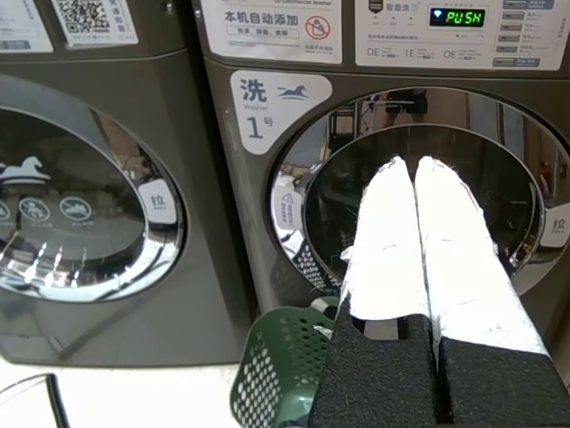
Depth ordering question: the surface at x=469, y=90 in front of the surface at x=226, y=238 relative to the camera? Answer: Yes.
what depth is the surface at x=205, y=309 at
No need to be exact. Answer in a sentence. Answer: That's 47 inches.
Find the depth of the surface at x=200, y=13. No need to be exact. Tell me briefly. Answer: Around 28 inches.
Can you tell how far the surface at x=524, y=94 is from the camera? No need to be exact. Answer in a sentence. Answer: The camera is 27 inches from the surface at x=524, y=94.
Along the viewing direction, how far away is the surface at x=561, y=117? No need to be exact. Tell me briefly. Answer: Approximately 27 inches.
